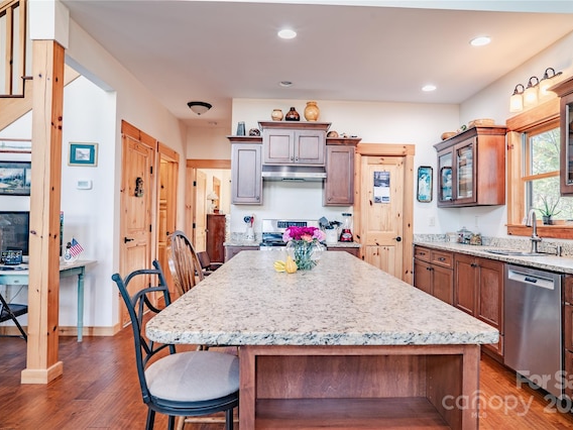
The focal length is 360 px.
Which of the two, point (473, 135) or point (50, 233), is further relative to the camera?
point (473, 135)

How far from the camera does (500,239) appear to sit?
12.3ft

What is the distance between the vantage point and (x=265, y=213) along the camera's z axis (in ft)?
15.5

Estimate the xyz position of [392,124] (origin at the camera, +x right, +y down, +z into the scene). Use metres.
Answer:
(1.44, -1.22, 4.78)

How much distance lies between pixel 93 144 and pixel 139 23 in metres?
1.36

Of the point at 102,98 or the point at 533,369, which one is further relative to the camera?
the point at 102,98

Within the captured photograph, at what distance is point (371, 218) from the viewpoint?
4801mm

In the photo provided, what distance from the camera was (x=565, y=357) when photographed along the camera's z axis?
2.17 m

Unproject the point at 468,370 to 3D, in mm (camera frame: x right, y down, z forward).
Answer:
(466, 399, 900)

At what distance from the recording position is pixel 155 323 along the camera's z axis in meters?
0.94

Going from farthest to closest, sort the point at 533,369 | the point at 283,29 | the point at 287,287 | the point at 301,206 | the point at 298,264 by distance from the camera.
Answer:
the point at 301,206, the point at 283,29, the point at 533,369, the point at 298,264, the point at 287,287

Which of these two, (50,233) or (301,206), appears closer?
(50,233)

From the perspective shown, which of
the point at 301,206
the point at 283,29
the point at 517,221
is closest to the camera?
the point at 283,29

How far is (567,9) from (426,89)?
5.42 ft

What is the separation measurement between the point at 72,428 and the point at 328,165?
11.4 ft

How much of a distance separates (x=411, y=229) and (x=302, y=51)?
2.69 metres

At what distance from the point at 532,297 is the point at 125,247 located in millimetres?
3853

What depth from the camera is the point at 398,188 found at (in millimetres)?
4848

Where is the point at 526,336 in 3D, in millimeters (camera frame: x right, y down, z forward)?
(1736, 880, 2532)

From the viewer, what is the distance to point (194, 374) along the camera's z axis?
1.33m

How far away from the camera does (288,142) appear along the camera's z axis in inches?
172

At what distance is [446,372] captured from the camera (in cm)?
102

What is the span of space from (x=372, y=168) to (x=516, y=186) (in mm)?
1745
